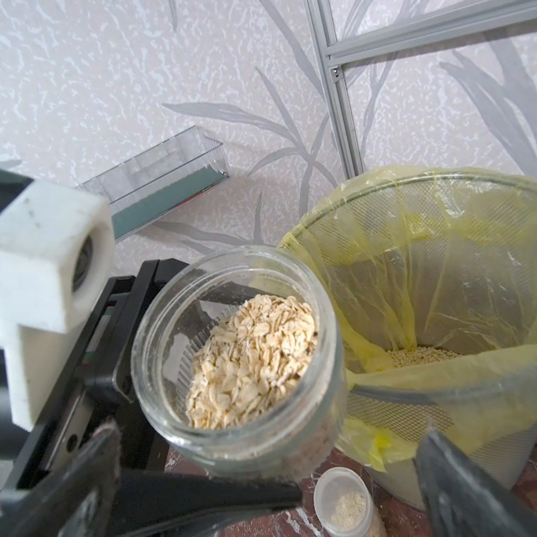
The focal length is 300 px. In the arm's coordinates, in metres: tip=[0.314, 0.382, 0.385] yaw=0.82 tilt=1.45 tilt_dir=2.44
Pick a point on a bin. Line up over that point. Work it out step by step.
Bin: at (450, 179)
Going straight down, the gripper lands at: (267, 442)
Offset right in the picture ~ 0.176 m
Offset up in the picture ~ 0.268 m
Picture right, in the arm's axes = (cos(yaw), sin(yaw)) = (cos(0.82), sin(0.82)) = (0.682, 0.731)
Picture up, in the arm's axes = (-sin(yaw), cos(yaw)) = (-0.731, 0.682)
Move = offset right * picture right + offset up * picture up = 0.176 * (0.682, 0.731) + 0.268 * (-0.731, 0.682) = (-0.076, 0.311) m
New position = tip + move = (0.314, 0.382) + (-0.076, 0.311) = (0.238, 0.693) m
Distance to move = sqrt((-0.076)**2 + 0.311**2) = 0.320 m
Lined up already (within 0.02 m)? 0.320 >= 0.02, so no
